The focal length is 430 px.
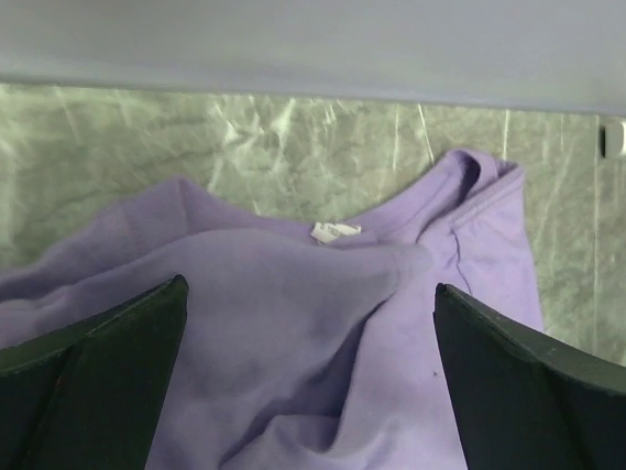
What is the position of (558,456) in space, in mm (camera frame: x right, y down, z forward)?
(40, 36, 68)

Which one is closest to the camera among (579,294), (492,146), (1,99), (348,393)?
(1,99)

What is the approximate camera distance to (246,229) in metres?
0.172

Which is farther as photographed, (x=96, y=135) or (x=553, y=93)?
(x=553, y=93)

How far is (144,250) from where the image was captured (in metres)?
0.153

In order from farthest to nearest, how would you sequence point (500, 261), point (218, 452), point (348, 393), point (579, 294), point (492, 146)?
1. point (579, 294)
2. point (492, 146)
3. point (500, 261)
4. point (348, 393)
5. point (218, 452)

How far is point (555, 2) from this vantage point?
0.528 ft

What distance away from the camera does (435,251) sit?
231 mm

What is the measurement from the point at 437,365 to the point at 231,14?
191mm

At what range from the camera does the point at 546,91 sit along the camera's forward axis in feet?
0.944

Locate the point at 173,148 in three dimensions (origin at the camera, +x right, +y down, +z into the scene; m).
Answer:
(-0.053, -0.033, 0.164)

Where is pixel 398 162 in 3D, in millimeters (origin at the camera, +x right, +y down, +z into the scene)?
(46, -39, 231)

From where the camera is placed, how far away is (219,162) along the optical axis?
17.4cm

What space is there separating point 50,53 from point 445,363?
0.158 m

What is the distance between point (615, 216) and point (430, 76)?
11.47 inches

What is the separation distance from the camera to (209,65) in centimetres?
16.4

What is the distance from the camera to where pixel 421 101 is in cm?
24.4

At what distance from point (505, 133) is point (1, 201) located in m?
0.284

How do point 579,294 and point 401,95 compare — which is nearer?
point 401,95

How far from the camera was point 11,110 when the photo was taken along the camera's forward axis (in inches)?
5.37

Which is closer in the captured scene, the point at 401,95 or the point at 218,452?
the point at 218,452

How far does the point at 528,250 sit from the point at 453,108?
10.3cm

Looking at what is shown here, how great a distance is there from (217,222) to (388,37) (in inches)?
3.91
